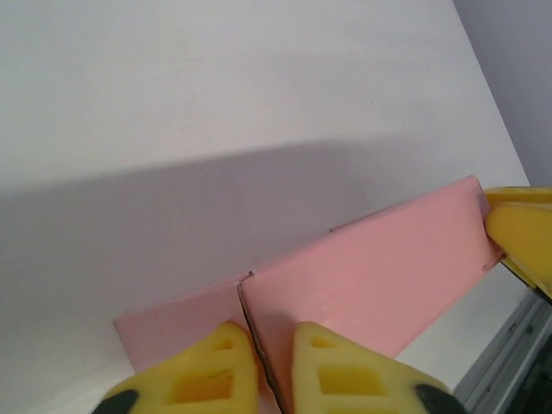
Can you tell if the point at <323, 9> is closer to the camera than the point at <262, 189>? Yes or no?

No.

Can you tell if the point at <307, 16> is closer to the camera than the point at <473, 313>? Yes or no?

Yes.

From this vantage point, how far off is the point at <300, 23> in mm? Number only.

294

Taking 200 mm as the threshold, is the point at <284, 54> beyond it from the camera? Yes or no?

Yes.

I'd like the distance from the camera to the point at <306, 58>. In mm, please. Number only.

287

